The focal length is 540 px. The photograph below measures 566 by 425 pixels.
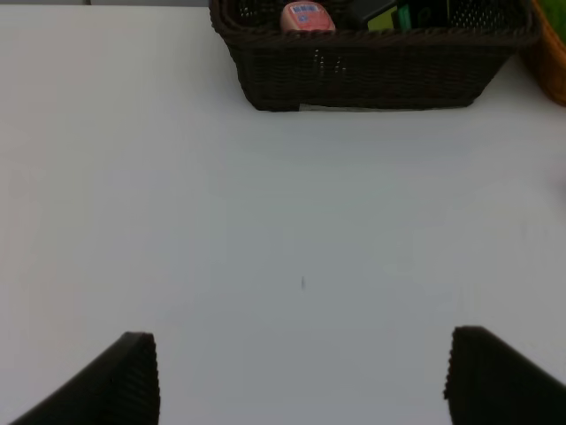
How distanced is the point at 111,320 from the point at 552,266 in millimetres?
358

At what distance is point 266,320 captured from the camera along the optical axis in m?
0.412

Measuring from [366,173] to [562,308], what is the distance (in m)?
0.197

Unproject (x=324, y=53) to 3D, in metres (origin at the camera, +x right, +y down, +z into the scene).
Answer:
(0.038, -0.139, 0.482)

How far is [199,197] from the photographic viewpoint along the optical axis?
479 millimetres

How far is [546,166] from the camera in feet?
1.711

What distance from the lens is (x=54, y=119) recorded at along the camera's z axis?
1.725ft

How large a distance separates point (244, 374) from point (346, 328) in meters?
0.084

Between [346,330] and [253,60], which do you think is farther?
[253,60]

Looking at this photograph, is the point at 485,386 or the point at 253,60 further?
the point at 253,60

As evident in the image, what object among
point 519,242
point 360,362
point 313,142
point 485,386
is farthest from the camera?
point 313,142

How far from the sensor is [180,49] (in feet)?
1.964

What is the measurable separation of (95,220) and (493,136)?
1.276 feet

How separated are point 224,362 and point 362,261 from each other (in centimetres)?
14.0

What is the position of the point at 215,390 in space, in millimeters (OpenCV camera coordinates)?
(-46, 126, 378)

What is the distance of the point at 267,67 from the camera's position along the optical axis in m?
0.496

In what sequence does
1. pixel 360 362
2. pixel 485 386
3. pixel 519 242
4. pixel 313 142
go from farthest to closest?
pixel 313 142 → pixel 519 242 → pixel 360 362 → pixel 485 386

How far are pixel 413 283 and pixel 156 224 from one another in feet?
0.720

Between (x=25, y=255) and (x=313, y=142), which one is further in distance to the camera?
(x=313, y=142)

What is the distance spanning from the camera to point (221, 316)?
0.412m

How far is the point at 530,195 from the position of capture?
1.639ft

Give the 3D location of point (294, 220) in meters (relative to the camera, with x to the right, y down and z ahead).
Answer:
(0.011, 0.010, 0.469)

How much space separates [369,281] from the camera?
17.21 inches
